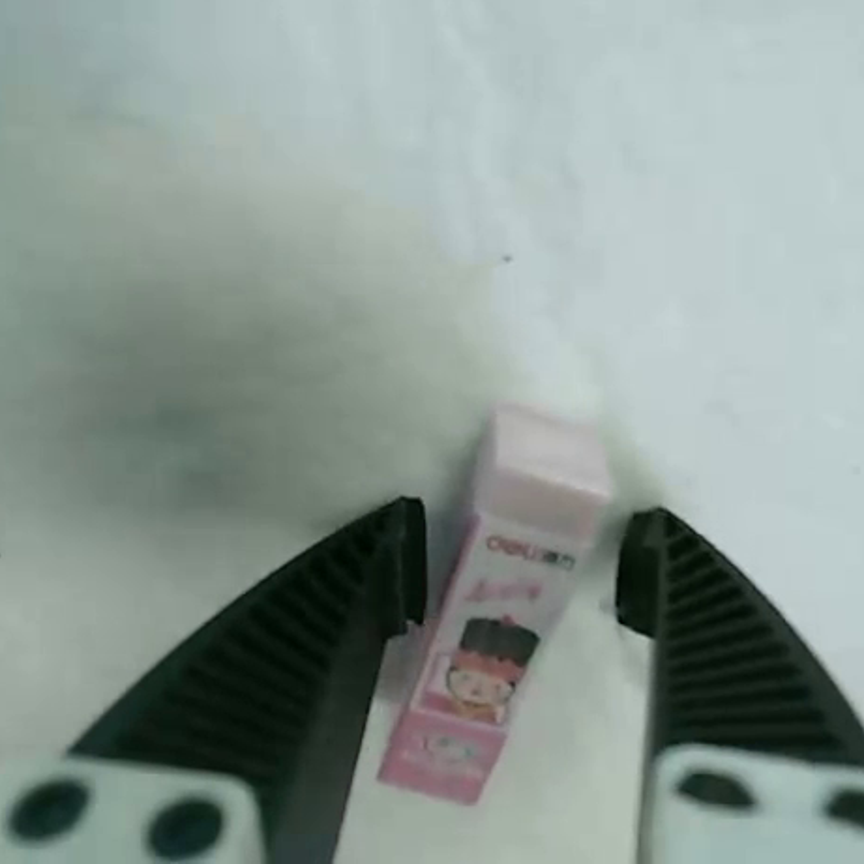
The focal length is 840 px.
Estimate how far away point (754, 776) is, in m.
0.078
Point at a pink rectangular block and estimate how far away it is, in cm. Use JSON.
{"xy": [540, 490], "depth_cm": 11.9}
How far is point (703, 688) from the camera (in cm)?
9.3
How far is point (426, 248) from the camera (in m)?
0.119
